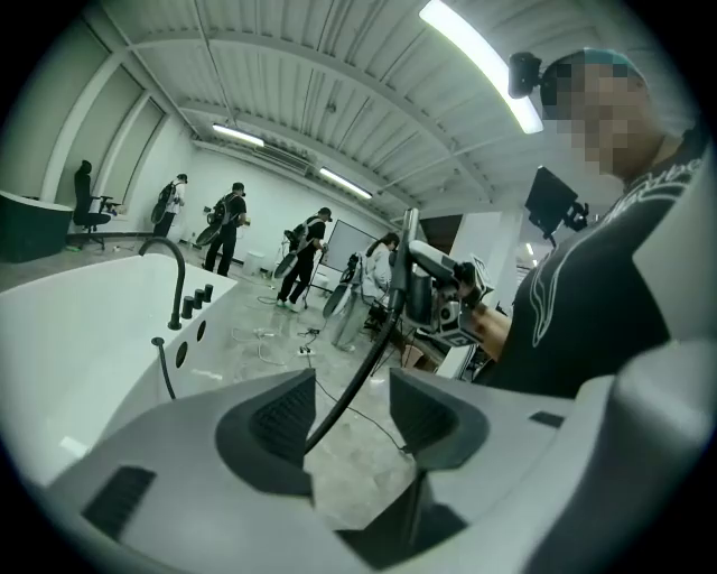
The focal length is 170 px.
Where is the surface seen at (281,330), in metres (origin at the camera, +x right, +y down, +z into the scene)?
(-0.829, 0.487, 1.789)

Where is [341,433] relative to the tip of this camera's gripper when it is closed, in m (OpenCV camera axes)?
(-0.096, 0.871, 0.758)

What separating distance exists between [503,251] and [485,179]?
103.8 centimetres

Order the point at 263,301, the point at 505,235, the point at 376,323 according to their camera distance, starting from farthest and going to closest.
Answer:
the point at 376,323 > the point at 263,301 > the point at 505,235

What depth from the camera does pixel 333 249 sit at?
9.800ft

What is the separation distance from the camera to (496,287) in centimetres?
159.3

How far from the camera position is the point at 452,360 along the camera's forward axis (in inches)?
71.20

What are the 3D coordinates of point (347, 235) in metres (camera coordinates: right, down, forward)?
(-0.135, -0.943, 3.022)

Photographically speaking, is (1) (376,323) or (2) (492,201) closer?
(2) (492,201)

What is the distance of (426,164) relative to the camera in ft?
6.651

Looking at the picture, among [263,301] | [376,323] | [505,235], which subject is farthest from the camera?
[376,323]

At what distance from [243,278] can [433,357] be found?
3388 millimetres

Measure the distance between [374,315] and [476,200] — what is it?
8.207 ft

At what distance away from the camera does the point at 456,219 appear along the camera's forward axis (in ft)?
9.348

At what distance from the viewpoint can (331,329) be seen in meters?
2.394

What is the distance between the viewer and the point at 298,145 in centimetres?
231.5

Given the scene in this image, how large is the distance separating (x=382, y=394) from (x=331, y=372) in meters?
0.524

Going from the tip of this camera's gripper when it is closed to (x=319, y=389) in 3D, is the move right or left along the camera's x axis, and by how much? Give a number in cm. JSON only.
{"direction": "left", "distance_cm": 28.1}

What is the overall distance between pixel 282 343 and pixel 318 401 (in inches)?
28.46

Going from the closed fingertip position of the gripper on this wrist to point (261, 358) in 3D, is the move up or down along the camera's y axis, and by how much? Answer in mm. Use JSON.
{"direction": "down", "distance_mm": 527}

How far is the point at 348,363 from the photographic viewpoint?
5.566 feet

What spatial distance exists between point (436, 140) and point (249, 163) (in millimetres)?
3992

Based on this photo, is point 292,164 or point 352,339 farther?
point 292,164

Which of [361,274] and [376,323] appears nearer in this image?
[361,274]

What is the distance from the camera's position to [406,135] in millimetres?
1638

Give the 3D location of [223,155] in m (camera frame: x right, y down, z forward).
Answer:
(-3.109, -3.123, 2.752)

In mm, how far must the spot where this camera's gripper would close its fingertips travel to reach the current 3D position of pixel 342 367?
1659
